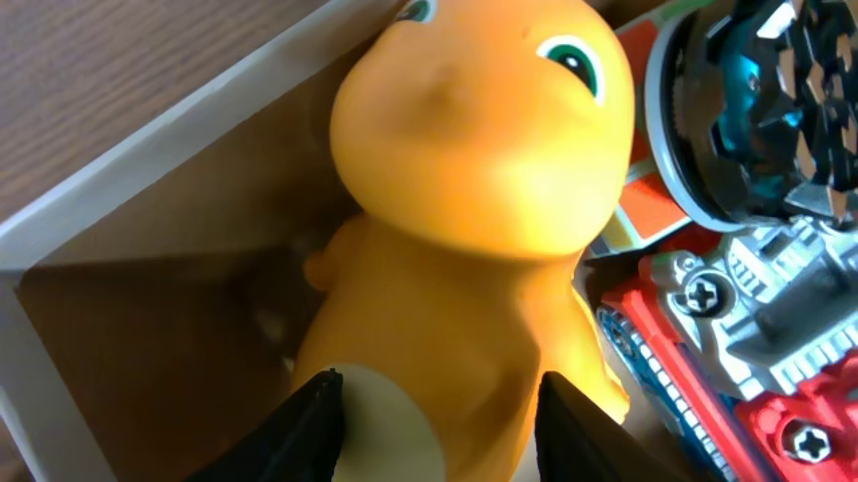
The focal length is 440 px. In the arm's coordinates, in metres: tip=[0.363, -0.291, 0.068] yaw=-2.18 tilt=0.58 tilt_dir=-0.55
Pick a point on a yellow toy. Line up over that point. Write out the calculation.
Yellow toy: pixel (480, 125)
Going straight down, the gripper lands at: (427, 395)
Offset right in the picture ≈ 0.010 m
Offset up in the picture ≈ 0.051 m
Picture right, in the arm's axes = (cos(yaw), sin(yaw)) = (cos(-2.18), sin(-2.18)) = (-0.572, -0.820)
Picture up, in the arm's axes = (-sin(yaw), cos(yaw)) = (0.820, -0.572)
Move = offset right × picture right + offset up × picture up = 0.010 × (-0.572, -0.820) + 0.051 × (0.820, -0.572) = (0.036, -0.037) m
Target = tip + move = (0.363, -0.291) + (0.036, -0.037) = (0.399, -0.328) m
Distance to move = √(0.036² + (-0.037)²) = 0.052 m
Already lined up (within 0.02 m)? 0.052 ≥ 0.02, so no
